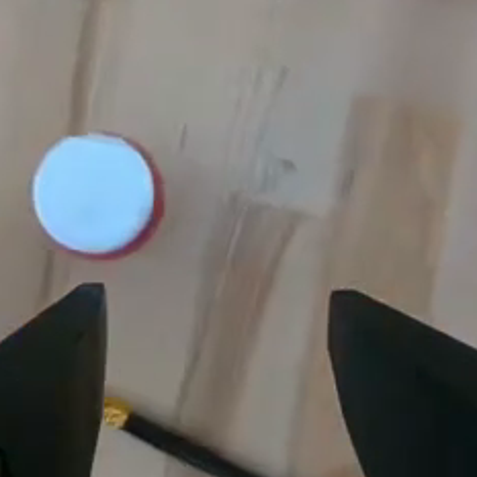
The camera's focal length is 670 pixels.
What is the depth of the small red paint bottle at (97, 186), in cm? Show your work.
Real span: about 2.8 cm
Endpoints: (97, 134), (97, 258)
Span in the image = 258 - 134 = 124 px
Depth = focal length * real span / span in the image = 670 * 2.8 / 124 = 15.1 cm
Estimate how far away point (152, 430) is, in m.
0.24
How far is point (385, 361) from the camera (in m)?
0.09
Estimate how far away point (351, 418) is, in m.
0.10
